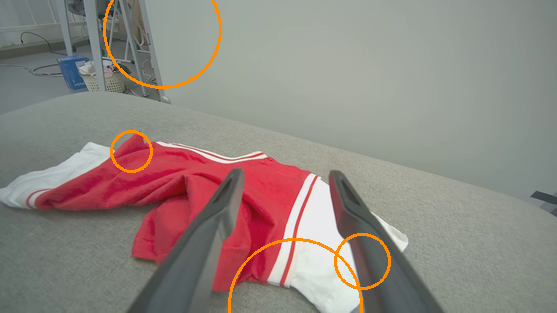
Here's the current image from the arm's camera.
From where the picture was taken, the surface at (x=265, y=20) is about 51.7 cm away.
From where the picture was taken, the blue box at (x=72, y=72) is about 137.8 cm away.
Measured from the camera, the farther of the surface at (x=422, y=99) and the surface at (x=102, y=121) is the surface at (x=422, y=99).
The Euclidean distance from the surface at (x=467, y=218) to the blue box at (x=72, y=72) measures 207.0 cm.
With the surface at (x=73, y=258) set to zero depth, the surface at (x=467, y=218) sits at 8.9 cm.
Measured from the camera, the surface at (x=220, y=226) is 8.1 cm away.
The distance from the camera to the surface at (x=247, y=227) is 19.0 cm.
